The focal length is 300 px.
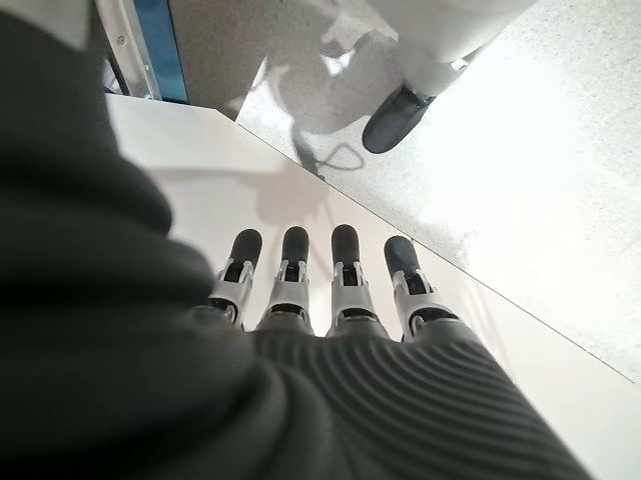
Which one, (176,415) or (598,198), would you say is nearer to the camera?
(176,415)

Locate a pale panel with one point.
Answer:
(251, 180)

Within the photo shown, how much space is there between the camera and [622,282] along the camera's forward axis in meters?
0.477

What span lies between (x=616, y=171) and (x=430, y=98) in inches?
12.57

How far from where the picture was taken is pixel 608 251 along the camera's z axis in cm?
48.1

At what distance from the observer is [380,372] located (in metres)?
0.065

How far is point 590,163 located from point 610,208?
8.3cm

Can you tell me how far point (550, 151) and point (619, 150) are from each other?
0.099m

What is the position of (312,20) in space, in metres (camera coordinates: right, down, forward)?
(0.030, -0.363, 0.482)

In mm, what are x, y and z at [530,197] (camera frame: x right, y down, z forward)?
(394, -76, 493)

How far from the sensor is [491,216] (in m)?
0.513

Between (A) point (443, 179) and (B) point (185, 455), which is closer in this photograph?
(B) point (185, 455)

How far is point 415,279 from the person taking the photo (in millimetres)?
104

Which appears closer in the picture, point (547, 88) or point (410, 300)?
point (410, 300)

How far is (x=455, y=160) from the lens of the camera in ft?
1.672

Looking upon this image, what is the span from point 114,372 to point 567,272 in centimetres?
66.6

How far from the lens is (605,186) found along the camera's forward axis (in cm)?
46.5

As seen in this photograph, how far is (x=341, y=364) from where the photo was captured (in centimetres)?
6.6
